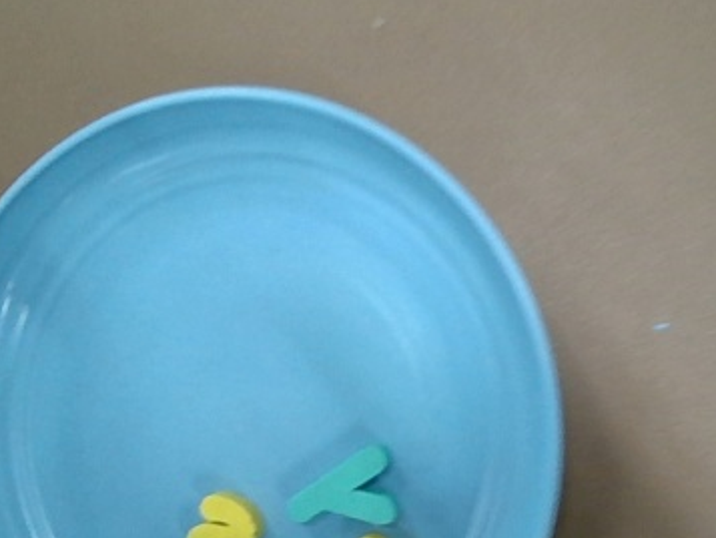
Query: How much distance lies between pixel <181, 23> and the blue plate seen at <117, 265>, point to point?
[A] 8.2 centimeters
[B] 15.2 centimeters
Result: [A] 8.2 centimeters
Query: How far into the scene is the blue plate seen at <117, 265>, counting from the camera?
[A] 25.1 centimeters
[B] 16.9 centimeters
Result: [A] 25.1 centimeters
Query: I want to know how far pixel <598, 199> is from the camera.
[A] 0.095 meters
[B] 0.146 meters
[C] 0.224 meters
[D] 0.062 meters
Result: [C] 0.224 meters
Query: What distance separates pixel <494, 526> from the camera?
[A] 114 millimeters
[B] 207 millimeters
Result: [B] 207 millimeters
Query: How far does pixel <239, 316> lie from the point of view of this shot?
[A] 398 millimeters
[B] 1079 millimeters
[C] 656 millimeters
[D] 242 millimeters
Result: [D] 242 millimeters
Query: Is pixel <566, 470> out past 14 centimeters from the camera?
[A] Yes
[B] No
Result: [A] Yes
